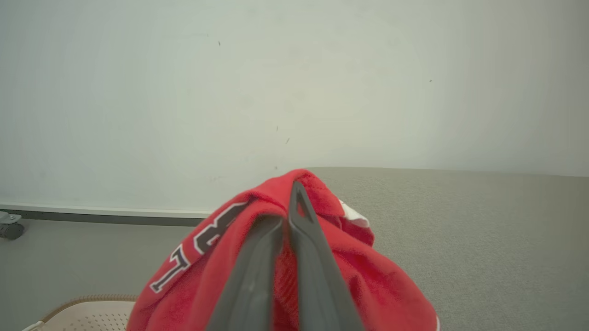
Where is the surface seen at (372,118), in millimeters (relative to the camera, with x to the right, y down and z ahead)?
(217, -182, 618)

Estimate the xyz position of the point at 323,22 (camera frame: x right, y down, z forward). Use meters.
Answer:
(0.065, -0.375, 0.507)

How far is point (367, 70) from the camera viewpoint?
558 millimetres

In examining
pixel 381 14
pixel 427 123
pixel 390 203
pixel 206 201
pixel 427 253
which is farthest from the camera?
pixel 206 201

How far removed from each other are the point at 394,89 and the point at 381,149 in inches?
6.67

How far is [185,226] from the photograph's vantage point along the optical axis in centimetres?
79.0

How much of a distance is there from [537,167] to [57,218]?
1683 mm

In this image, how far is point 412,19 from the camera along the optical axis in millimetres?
499

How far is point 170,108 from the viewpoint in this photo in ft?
1.975

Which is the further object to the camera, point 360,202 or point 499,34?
point 499,34

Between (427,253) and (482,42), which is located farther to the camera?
(482,42)

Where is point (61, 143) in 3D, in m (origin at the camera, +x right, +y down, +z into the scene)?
(-0.726, -0.123, 0.644)

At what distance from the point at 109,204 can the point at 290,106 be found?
0.720 metres

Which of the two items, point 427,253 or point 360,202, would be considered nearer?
point 427,253

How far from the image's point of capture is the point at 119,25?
503 mm

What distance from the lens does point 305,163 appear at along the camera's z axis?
684mm

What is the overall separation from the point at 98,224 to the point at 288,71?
832 millimetres

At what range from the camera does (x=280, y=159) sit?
26.76 inches

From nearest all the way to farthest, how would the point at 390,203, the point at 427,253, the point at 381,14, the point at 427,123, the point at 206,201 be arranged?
the point at 427,253 < the point at 390,203 < the point at 381,14 < the point at 427,123 < the point at 206,201

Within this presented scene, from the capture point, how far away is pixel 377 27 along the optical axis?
1.673 ft

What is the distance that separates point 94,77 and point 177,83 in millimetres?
229

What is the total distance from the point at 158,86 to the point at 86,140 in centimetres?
30.8

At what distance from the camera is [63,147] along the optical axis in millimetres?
650
